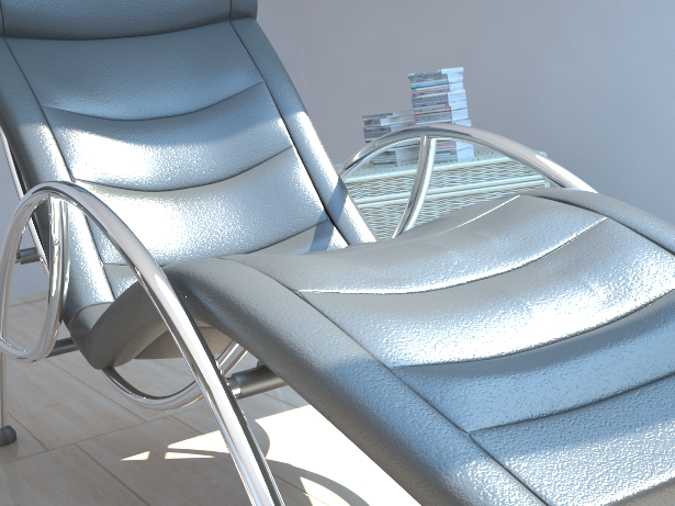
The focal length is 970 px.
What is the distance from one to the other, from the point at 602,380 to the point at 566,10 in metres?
2.70

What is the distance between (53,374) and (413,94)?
4.77 ft

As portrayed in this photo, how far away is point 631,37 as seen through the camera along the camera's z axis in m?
3.30

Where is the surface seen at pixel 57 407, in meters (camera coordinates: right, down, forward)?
(-0.78, 0.43, 2.73)

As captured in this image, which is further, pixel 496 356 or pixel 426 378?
pixel 496 356

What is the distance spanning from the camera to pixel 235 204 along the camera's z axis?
2.11m

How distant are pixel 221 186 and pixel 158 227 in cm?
20

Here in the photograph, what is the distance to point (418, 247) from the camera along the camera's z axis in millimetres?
1391

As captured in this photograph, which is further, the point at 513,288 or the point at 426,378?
the point at 513,288

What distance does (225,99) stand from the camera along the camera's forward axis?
2.27m

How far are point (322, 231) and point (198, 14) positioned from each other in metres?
0.67

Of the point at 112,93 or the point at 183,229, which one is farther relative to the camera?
the point at 112,93

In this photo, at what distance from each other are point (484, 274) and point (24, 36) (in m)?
1.35

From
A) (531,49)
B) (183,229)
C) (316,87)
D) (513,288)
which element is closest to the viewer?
(513,288)

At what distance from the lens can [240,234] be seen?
81.7 inches

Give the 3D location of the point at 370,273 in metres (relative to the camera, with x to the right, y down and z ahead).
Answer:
(0.04, 0.03, 1.28)

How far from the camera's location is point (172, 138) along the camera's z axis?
2153mm

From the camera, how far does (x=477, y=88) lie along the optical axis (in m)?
4.04

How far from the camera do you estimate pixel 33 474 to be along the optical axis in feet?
7.25

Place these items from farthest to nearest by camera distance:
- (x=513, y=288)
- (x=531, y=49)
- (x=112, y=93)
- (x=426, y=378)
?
(x=531, y=49) > (x=112, y=93) > (x=513, y=288) > (x=426, y=378)

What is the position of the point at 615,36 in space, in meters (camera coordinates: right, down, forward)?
(0.97, -0.75, 3.36)

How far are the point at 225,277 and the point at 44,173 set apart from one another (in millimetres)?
869

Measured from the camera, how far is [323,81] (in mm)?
5092
